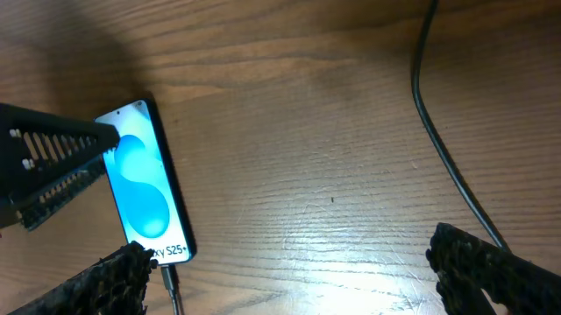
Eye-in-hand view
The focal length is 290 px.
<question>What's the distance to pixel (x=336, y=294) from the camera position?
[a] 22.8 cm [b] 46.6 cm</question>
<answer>a</answer>
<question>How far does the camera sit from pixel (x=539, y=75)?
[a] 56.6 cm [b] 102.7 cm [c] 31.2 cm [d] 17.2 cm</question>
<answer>d</answer>
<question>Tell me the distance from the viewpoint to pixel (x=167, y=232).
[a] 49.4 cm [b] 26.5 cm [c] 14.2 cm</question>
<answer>b</answer>
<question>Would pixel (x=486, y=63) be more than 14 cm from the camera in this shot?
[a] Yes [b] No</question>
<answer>a</answer>
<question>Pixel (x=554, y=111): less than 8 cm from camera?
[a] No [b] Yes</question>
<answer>a</answer>
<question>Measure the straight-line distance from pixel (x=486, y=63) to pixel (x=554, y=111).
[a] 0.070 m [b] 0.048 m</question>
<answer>b</answer>
